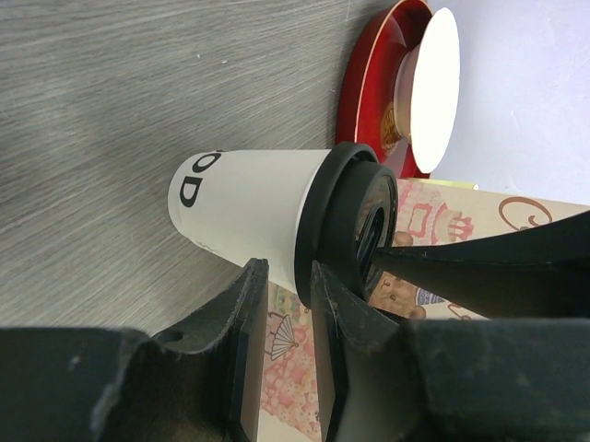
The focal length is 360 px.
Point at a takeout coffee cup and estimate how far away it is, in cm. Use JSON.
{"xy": [293, 209], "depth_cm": 16.1}
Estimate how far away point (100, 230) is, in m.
0.194
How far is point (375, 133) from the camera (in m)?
0.443
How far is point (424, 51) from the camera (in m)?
0.424
